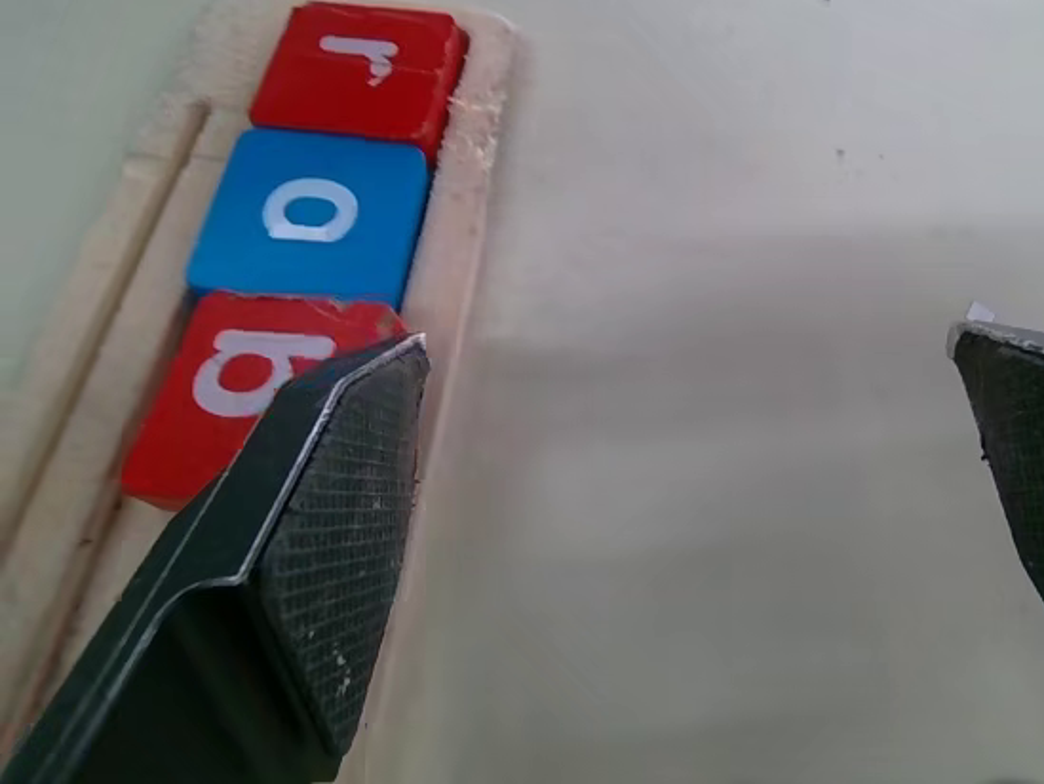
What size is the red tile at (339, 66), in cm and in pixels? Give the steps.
Actual size ≈ 3.3 cm
Endpoints: (273, 52), (452, 92)
Size in pixels = √((452 − 273)² + (92 − 52)²) = 183 px
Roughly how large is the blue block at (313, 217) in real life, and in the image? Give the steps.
Actual size ≈ 3.4 cm
Endpoints: (209, 209), (419, 227)
Size in pixels = √((419 − 209)² + (227 − 209)²) = 211 px
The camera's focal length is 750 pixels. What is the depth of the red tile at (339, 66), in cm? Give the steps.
Depth = focal length × actual size / size in pixels = 750 × 3.3 / 183 = 13.5 cm
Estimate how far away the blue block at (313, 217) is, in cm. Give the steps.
Depth = focal length × actual size / size in pixels = 750 × 3.4 / 211 = 12.1 cm
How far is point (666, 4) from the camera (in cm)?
16.7
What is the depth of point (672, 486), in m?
0.115
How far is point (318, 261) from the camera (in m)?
0.116
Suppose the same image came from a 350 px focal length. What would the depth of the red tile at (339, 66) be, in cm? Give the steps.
Depth = focal length × actual size / size in pixels = 350 × 3.3 / 183 = 6.3 cm
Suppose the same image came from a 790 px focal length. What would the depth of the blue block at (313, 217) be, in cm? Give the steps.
Depth = focal length × actual size / size in pixels = 790 × 3.4 / 211 = 12.7 cm
